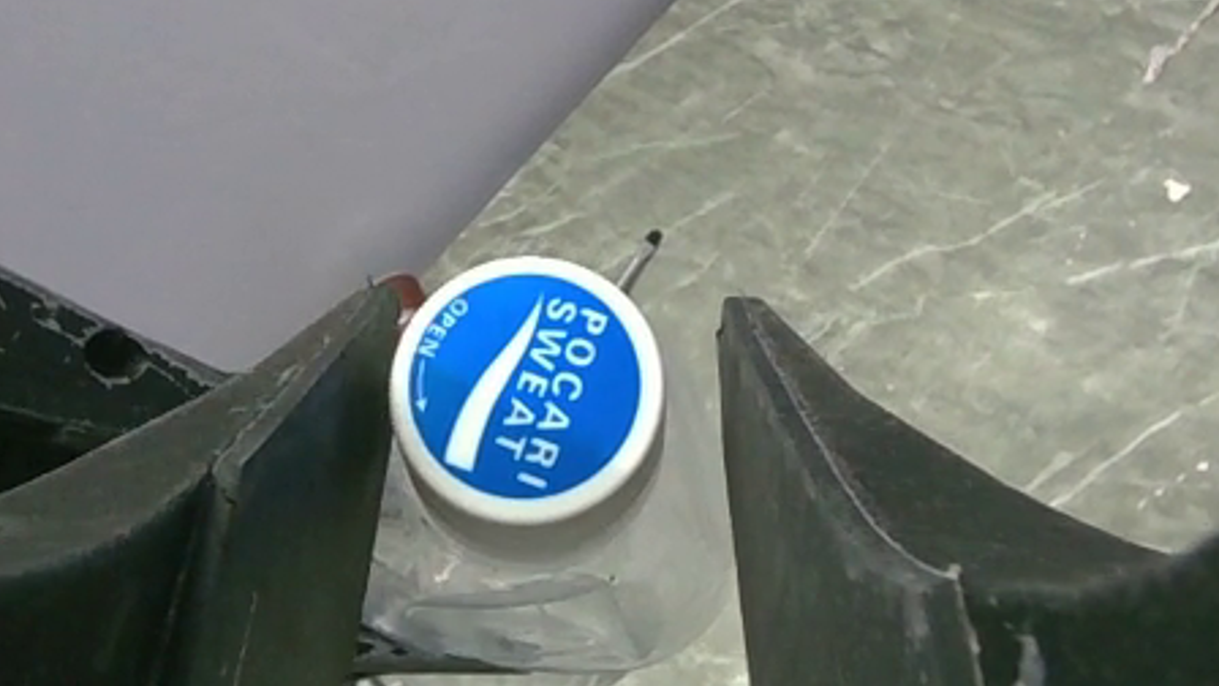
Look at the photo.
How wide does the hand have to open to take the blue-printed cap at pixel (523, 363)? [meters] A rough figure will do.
It's about 0.03 m across.
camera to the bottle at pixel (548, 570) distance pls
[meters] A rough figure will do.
0.12 m, roughly.
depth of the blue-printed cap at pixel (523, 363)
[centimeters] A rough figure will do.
I'd estimate 12 cm.
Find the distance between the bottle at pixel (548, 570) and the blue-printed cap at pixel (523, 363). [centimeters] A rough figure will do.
It comes to 2 cm.
